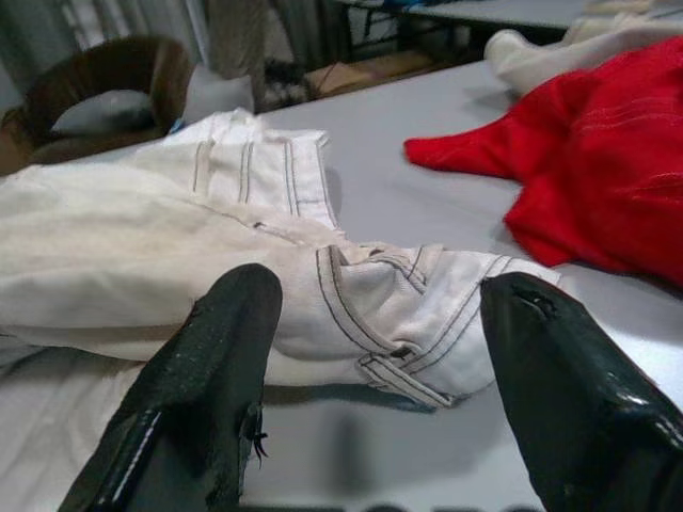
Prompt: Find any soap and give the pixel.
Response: soap not visible

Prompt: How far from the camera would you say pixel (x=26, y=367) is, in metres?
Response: 0.239 m

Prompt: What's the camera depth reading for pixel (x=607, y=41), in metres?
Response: 0.424 m

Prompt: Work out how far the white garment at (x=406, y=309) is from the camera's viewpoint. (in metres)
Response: 0.173 m

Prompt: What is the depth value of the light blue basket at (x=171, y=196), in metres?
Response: not visible

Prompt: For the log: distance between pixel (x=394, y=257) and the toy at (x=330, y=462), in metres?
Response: not visible

